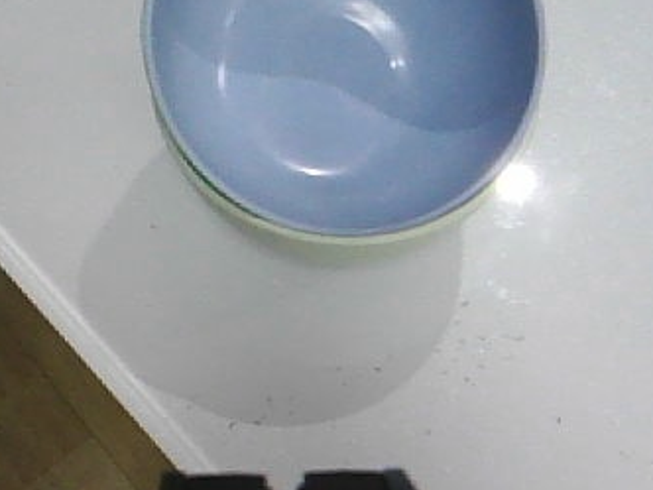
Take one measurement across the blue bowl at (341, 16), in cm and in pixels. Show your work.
Actual span: about 13.3 cm
Opposite edges: (144, 39), (537, 39)
Apparent span = 537 - 144 = 393 px
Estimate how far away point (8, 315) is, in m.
1.194
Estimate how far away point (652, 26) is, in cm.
41.6
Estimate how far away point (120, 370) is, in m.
0.356
